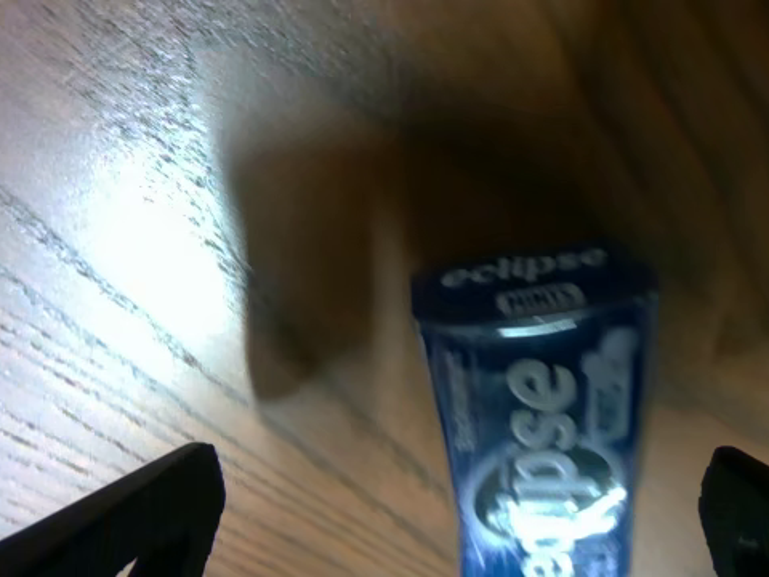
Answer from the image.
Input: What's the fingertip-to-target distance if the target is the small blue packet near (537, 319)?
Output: About 0.037m.
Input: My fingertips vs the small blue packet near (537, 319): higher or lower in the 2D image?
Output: Lower.
